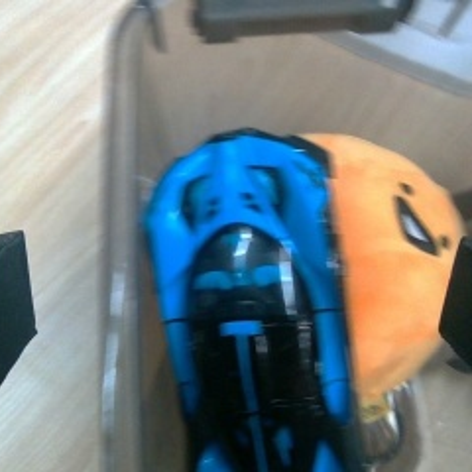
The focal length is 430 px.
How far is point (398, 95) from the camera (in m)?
0.302
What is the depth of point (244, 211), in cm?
14.0
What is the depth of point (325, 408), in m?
0.129
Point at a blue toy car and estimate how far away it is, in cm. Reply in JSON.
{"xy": [244, 258], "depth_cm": 13.7}
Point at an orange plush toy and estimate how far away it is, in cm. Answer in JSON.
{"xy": [400, 227], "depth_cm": 17.0}
